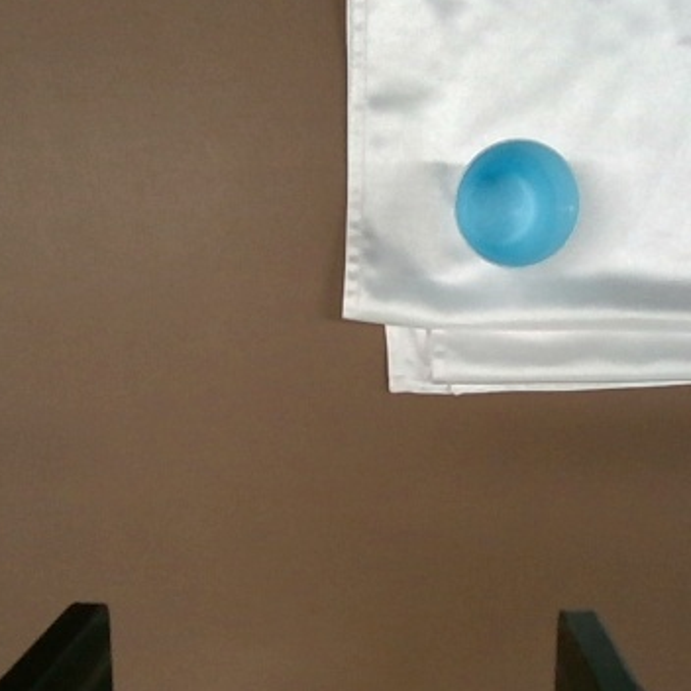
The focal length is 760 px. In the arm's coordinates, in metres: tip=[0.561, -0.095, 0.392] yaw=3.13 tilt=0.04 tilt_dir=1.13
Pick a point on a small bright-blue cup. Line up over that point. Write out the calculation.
Small bright-blue cup: at (519, 187)
Spot straight below the gripper: (379, 374)
Gap right in the image ≈ 0.097 m
Gap up in the image ≈ 0.129 m
Image right, in the arm's axes = (cos(yaw), sin(yaw)) = (cos(3.13), sin(3.13)) = (-1.000, 0.012)
Image up, in the arm's axes = (-sin(yaw), cos(yaw)) = (-0.012, -1.000)
Move = gap right · image right + gap up · image up = 0.097 · (-1.000, 0.012) + 0.129 · (-0.012, -1.000) = (-0.099, -0.128) m
Target = tip + move = (0.561, -0.095) + (-0.099, -0.128) = (0.462, -0.223) m
Distance to move = √((-0.099)² + (-0.128)²) = 0.162 m
Lined up already (within 0.02 m)? 0.162 ≥ 0.02, so no
